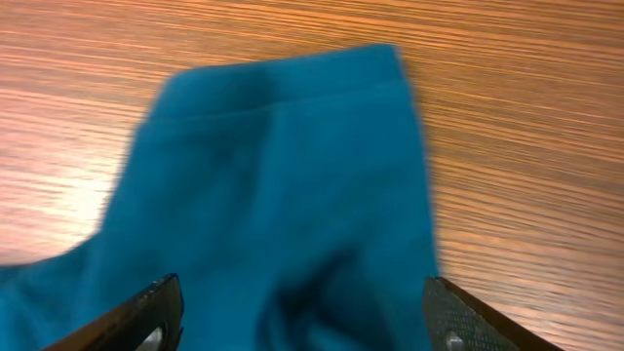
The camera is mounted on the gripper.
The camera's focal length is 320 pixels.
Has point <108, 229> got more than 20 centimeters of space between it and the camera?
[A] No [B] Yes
A
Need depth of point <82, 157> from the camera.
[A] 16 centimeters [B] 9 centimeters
A
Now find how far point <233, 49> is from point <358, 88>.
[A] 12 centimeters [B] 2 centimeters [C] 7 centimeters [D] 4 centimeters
C
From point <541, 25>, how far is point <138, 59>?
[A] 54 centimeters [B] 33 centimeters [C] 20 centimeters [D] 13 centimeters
C
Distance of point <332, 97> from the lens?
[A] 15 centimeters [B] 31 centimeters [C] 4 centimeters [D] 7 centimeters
A
